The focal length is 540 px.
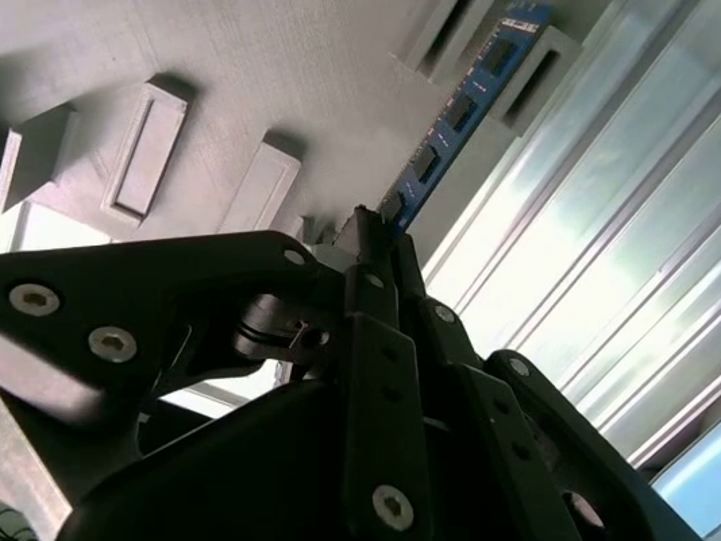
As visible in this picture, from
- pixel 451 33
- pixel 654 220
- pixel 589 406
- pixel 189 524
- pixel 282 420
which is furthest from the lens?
pixel 589 406

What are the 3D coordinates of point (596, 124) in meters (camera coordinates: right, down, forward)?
(0.097, -0.060, 0.225)

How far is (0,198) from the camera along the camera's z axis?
181mm

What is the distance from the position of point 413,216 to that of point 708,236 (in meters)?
0.17

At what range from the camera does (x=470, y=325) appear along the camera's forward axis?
27.1cm

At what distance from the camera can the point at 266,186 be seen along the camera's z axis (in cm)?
21.4

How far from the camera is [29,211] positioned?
232 millimetres

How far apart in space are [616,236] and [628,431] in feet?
0.43

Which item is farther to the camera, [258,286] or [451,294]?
[451,294]

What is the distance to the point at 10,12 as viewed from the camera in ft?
0.62

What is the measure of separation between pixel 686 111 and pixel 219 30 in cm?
18.9

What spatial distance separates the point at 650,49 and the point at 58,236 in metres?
0.26

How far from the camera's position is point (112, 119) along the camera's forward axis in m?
0.21

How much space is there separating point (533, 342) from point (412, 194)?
151mm

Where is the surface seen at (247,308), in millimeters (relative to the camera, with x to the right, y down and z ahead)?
(-23, 8, 109)

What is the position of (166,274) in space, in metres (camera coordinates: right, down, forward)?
(-0.033, 0.001, 0.091)

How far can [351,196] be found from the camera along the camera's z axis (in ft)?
0.75

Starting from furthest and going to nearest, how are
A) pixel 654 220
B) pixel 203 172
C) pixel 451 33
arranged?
pixel 654 220
pixel 203 172
pixel 451 33

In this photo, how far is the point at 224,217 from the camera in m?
0.22

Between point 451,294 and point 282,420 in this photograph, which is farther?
point 451,294

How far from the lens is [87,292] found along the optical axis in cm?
7.9

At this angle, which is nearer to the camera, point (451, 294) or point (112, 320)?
point (112, 320)

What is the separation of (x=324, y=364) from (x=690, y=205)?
0.22m
